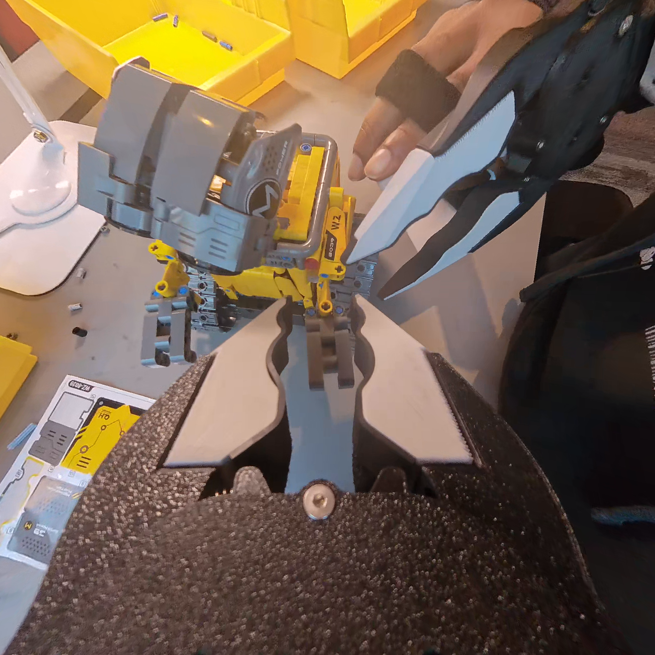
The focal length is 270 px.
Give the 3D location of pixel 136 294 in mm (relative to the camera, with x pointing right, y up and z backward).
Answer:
(-190, 33, -273)

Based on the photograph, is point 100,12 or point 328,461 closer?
point 328,461

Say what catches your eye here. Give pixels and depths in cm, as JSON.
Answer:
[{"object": "printed leaflet", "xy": [53, 453], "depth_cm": 22.1}, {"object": "grey table", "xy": [106, 283], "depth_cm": 27.7}, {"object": "yellow link", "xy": [324, 305], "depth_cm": 15.9}]

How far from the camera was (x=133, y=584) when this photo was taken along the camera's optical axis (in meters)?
0.042

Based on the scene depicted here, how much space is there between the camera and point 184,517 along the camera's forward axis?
5.0 centimetres

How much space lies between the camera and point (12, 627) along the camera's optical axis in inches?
7.30

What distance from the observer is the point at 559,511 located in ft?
0.179

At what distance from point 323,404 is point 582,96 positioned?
0.238 meters

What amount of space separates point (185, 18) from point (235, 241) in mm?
562

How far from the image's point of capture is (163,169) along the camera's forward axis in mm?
106

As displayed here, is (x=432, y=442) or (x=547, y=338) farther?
(x=547, y=338)

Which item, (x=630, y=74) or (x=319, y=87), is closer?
(x=630, y=74)

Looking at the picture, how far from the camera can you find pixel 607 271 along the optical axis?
7.23 inches

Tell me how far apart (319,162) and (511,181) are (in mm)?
117

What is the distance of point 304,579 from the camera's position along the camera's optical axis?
1.68 inches

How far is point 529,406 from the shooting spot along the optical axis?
0.610 ft

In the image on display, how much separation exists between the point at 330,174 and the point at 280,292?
8.0 centimetres

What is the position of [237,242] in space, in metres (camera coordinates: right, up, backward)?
(-0.038, 0.036, -0.115)
